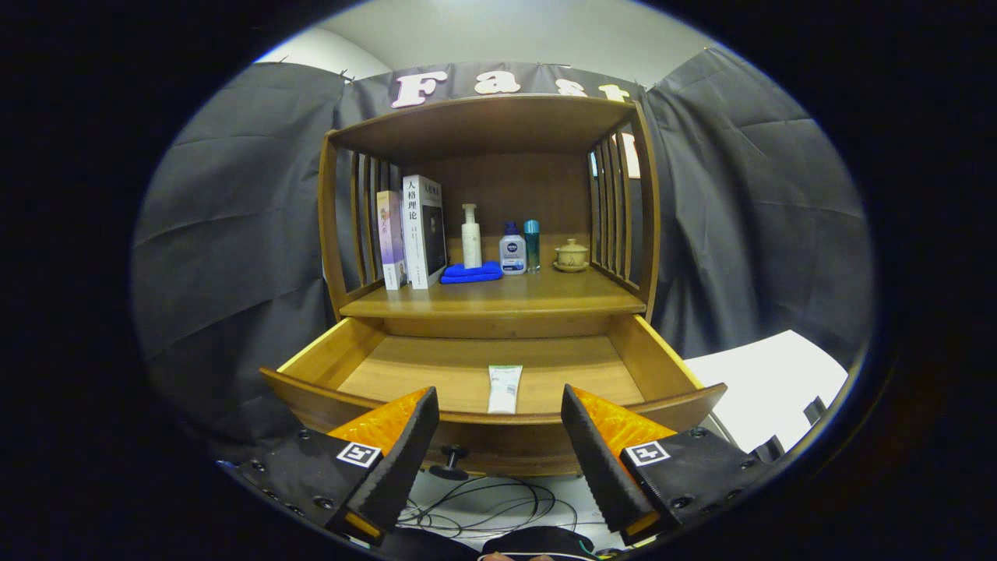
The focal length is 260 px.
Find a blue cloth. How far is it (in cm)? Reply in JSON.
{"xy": [489, 271], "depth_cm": 54.5}
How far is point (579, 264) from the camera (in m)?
0.572
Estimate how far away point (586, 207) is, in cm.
63.0
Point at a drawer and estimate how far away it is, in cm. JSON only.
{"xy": [361, 365], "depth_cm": 41.4}
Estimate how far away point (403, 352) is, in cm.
46.7
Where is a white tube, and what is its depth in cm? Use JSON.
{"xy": [503, 375], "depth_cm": 37.9}
